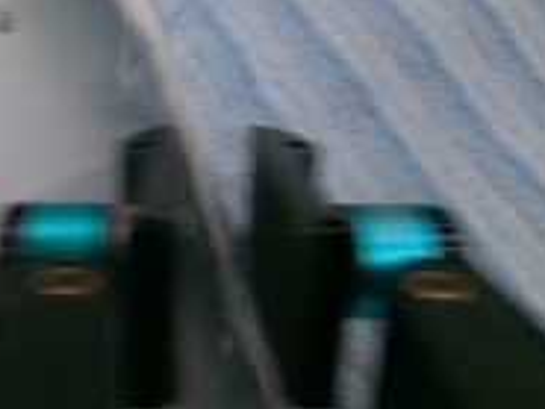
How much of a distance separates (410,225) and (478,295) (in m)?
0.01

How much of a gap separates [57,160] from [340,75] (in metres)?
0.06

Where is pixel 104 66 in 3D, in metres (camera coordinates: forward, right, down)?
(0.123, -0.033, -0.028)

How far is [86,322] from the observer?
0.06m

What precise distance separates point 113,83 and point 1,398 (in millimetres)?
81

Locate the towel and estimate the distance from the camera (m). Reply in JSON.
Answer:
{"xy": [469, 36], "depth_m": 0.149}

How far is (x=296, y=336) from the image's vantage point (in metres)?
0.08

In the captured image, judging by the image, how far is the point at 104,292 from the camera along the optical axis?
6.4cm

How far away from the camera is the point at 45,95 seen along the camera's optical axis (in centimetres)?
11.9

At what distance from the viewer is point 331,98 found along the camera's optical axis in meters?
0.13

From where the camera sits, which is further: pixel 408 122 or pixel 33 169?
pixel 408 122

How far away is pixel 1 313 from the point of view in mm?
60

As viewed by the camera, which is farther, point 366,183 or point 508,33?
point 508,33

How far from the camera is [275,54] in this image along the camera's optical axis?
0.14 meters

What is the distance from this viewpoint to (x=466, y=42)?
5.84 inches

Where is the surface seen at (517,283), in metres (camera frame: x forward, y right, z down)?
(0.116, 0.039, 0.013)

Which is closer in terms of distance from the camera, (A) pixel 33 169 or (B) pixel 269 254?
(B) pixel 269 254

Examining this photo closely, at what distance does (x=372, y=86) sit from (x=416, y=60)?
13mm
